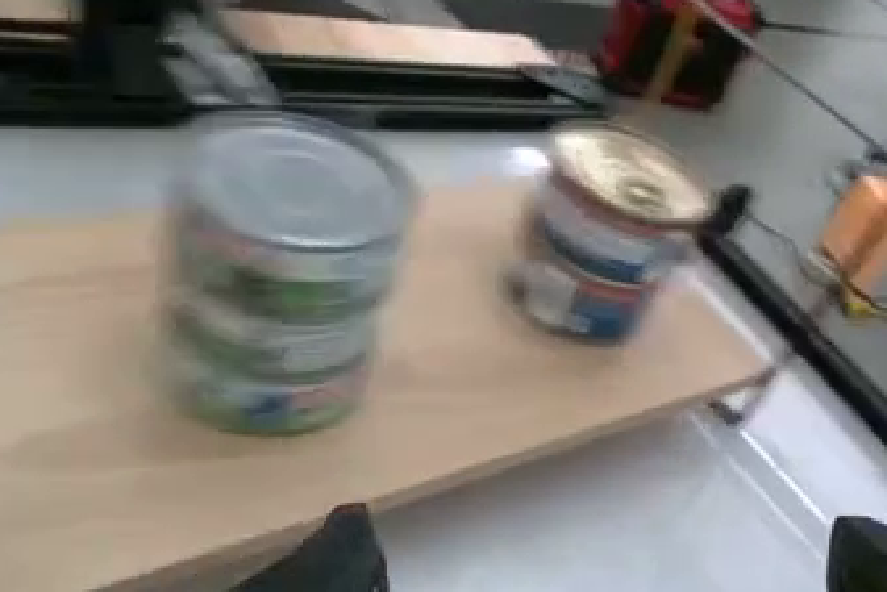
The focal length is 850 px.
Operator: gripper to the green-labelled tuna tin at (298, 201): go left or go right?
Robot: The answer is left.
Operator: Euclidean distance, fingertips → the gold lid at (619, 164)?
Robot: It measures 13.3 in.
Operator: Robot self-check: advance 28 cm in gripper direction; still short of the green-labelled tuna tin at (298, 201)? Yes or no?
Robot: no
